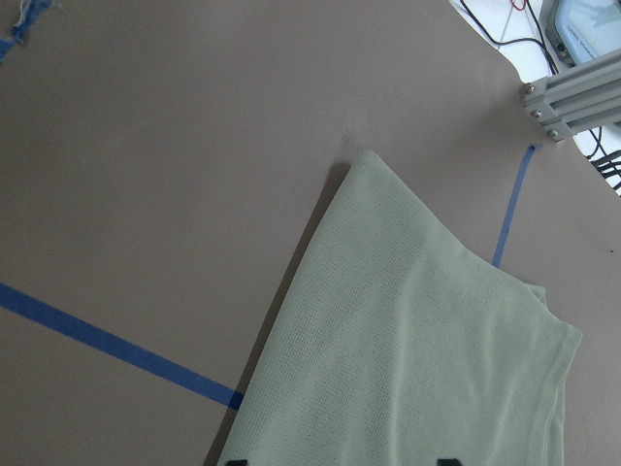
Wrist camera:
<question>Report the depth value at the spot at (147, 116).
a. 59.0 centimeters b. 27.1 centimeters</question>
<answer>b</answer>
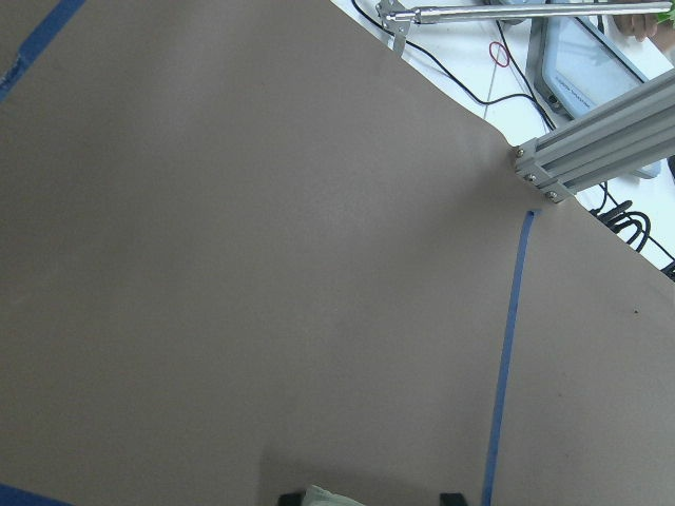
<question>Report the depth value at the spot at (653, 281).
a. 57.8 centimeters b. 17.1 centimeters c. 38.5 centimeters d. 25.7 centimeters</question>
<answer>a</answer>
